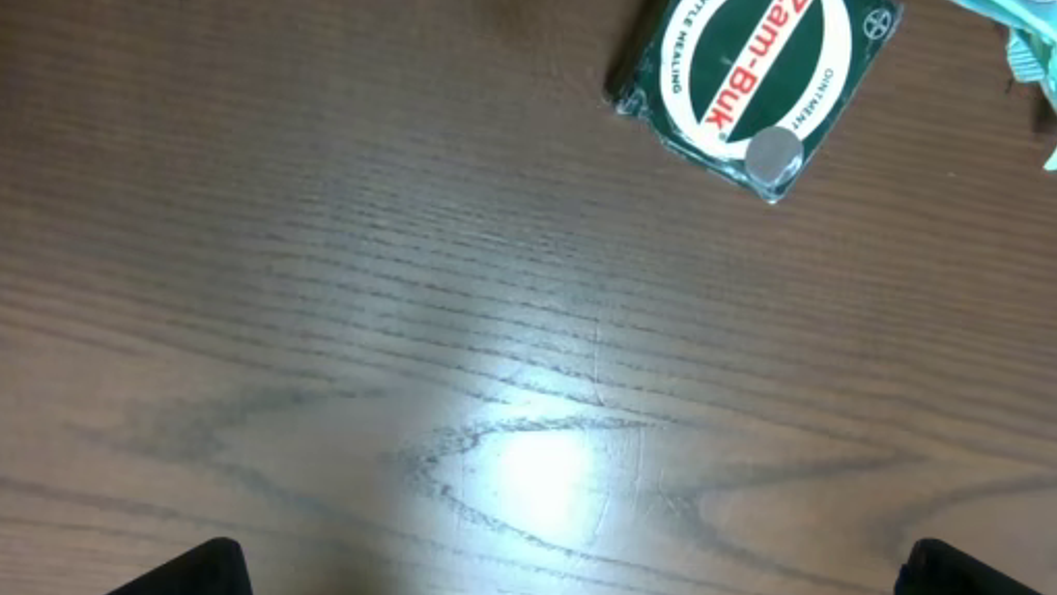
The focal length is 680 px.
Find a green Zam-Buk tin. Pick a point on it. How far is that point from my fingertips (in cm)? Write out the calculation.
Where the fingertips would meet: at (562, 579), depth ~ 9.5 cm
Green Zam-Buk tin: at (767, 38), depth ~ 18.7 cm
Ahead = object depth - fingertip depth = 18.7 - 9.5 = 9.2 cm
Right of the fingertips ~ 5.6 cm
Down from the fingertips ~ -11.8 cm
Straight-line distance = sqrt(ahead**2 + right**2 + down**2) = sqrt(9.2**2 + 5.6**2 + (-11.8)**2) = 16.0 cm
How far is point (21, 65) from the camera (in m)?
0.208
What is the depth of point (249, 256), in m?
0.237
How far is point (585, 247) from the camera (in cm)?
23.9
